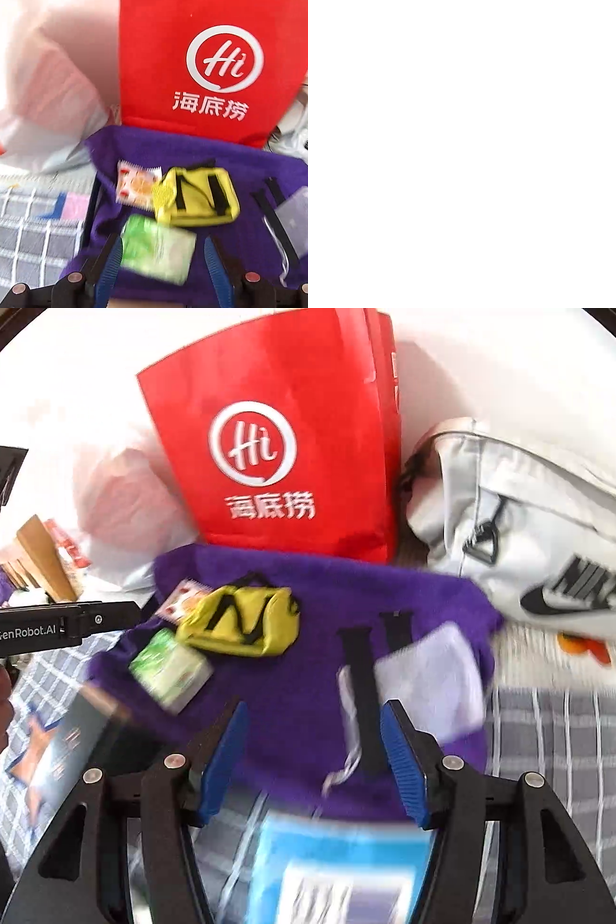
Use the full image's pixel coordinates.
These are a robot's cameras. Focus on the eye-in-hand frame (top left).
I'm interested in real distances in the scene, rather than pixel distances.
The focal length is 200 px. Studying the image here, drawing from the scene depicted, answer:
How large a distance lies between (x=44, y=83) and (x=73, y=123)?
67 mm

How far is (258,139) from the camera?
273 millimetres

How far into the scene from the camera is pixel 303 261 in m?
0.19

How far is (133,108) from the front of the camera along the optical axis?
0.832ft

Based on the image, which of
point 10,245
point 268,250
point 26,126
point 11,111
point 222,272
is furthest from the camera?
point 268,250

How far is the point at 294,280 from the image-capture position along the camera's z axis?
0.17 metres

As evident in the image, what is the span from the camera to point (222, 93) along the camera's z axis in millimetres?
221

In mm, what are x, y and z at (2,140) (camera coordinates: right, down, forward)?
(-152, -22, 157)

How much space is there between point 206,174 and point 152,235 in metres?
0.11

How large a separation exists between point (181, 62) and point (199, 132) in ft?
0.36

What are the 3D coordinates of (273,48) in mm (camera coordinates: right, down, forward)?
(125, -122, 165)

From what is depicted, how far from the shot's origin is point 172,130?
274mm

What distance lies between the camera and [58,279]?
0.17 m

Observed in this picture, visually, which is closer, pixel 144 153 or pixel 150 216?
pixel 150 216

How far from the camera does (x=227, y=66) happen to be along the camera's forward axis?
193mm

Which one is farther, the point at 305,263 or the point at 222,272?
the point at 305,263

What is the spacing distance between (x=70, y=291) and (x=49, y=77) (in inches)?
7.09
